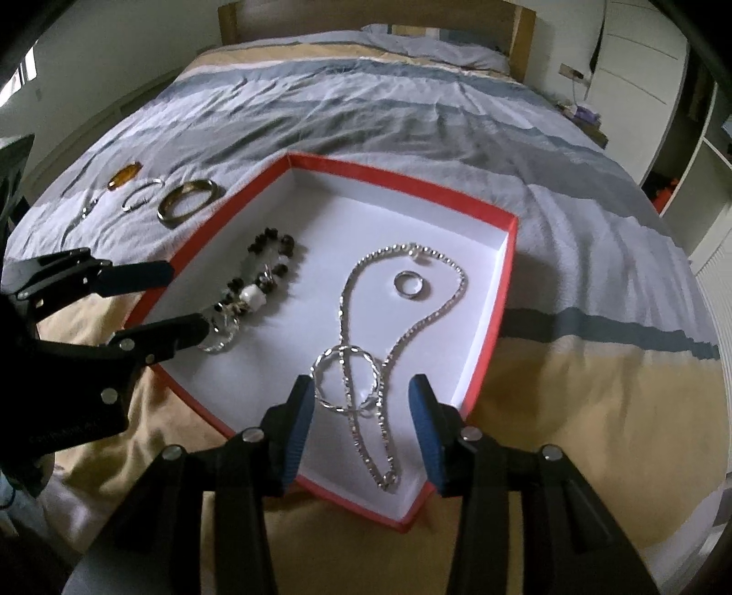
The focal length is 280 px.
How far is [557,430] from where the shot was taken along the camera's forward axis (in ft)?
0.43

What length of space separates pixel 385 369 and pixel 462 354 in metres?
0.05

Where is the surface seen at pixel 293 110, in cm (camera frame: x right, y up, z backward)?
(-12.0, 34.5, -39.0)

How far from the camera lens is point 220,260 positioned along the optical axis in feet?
0.66

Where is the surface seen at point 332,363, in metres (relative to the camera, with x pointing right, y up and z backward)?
(-0.017, -0.032, -0.163)

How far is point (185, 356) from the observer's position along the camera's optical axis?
0.16 meters

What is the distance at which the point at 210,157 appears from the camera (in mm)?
300

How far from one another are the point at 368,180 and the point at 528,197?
174 millimetres

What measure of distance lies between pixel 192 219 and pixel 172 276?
9.7 centimetres

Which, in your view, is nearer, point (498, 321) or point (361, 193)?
point (498, 321)

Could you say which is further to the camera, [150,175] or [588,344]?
[150,175]

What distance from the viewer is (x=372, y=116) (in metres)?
0.36

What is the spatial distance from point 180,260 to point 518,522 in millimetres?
278

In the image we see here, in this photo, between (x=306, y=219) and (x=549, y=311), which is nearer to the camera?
(x=549, y=311)

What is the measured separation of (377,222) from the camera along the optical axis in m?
0.22

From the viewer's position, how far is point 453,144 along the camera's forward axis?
0.30 meters

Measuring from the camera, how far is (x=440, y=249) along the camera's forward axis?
204mm
